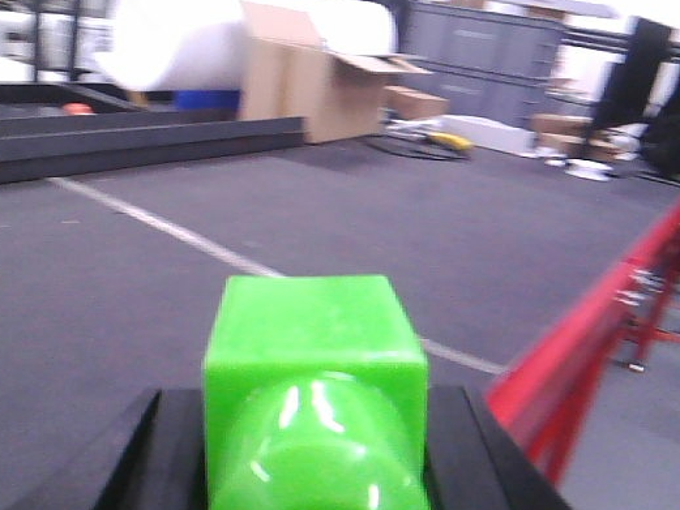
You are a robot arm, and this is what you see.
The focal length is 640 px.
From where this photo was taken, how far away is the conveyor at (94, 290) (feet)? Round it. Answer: about 3 ft
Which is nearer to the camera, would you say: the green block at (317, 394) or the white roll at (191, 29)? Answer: the green block
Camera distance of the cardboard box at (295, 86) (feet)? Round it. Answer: about 6 ft
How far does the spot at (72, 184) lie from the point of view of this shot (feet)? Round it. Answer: about 4 ft
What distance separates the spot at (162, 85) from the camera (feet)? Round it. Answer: about 6 ft
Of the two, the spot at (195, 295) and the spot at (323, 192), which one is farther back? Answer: the spot at (323, 192)
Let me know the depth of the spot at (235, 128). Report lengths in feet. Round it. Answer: about 5 ft
